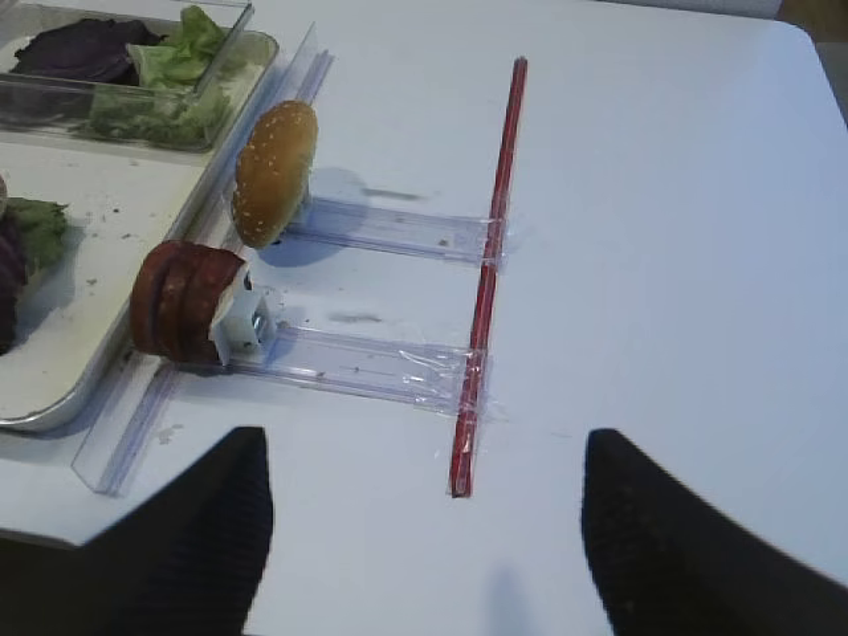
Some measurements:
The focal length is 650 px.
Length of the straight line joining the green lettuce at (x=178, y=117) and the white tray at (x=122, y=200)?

Roughly 0.069 m.

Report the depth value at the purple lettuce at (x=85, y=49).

Roughly 0.494 m.

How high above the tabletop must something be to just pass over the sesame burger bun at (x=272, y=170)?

Roughly 0.084 m.

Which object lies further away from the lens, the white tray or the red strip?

The white tray.

